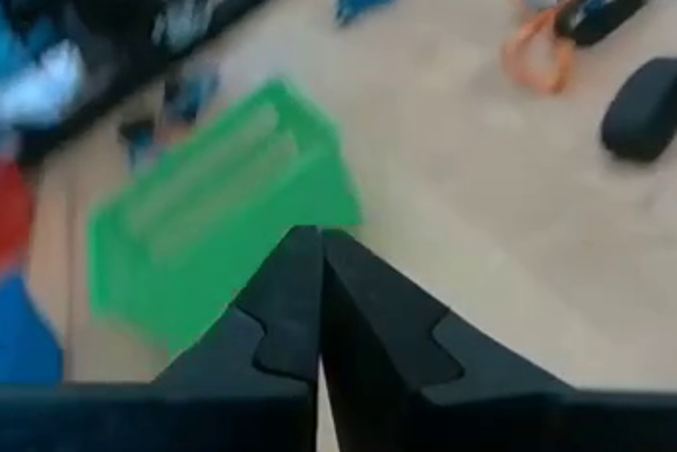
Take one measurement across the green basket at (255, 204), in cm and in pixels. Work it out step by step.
Physical size: about 14.7 cm
Opposite edges: (93, 310), (337, 134)
Size in the image = sqrt((337 - 93)^2 + (310 - 134)^2) = 301 px
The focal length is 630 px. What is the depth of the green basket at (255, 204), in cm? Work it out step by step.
Depth = focal length * physical size / size in the image = 630 * 14.7 / 301 = 30.8 cm
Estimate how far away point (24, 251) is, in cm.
56.0
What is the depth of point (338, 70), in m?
0.485
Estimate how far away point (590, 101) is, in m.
0.310
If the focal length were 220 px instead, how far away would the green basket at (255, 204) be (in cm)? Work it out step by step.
Depth = focal length * physical size / size in the image = 220 * 14.7 / 301 = 10.7 cm
